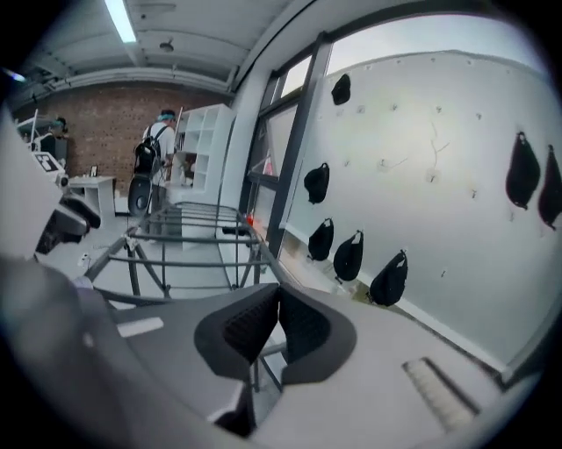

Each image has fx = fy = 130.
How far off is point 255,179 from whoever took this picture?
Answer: Around 4.7 feet
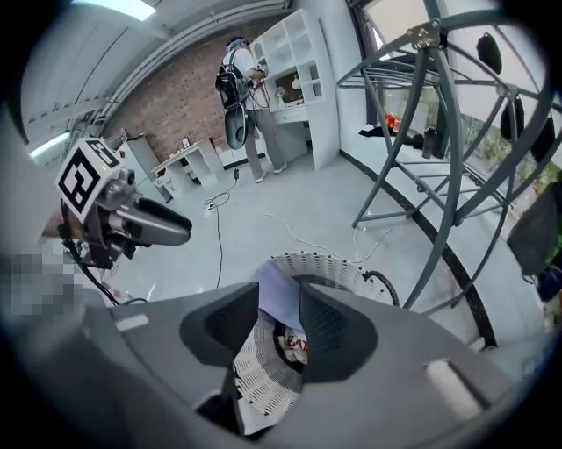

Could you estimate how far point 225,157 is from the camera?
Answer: Around 7.9 feet
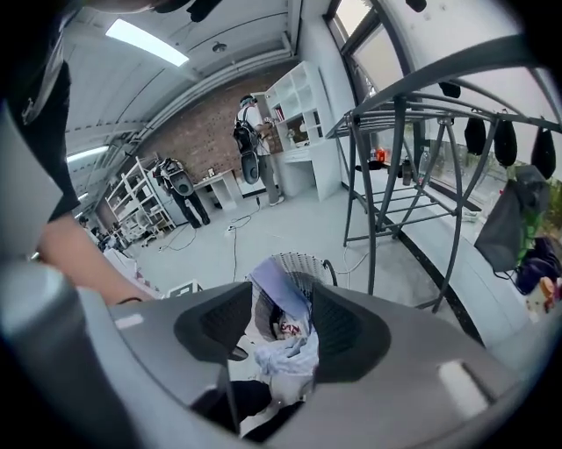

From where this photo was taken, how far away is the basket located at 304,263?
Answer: Around 2.0 feet
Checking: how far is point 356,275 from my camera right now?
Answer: Around 2.6 feet
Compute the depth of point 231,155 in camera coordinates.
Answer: Around 8.7 feet
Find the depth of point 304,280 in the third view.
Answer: Around 2.2 feet
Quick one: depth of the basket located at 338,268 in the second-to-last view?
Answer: Around 1.1 feet
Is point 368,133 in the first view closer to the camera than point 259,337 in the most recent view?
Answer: No
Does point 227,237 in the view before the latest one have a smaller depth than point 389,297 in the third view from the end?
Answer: No
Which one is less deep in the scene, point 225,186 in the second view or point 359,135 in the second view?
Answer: Point 359,135 in the second view
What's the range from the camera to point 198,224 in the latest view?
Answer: Around 7.8 feet
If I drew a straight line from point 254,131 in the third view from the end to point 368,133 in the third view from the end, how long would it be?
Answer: Around 4.8 feet
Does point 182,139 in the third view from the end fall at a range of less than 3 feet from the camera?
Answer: No
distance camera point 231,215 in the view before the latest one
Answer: Around 4.3 feet
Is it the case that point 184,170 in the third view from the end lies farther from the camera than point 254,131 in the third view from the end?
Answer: Yes
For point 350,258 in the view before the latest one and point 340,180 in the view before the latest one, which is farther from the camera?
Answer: Point 340,180 in the view before the latest one
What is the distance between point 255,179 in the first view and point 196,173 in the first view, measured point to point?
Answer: Around 3.1 feet
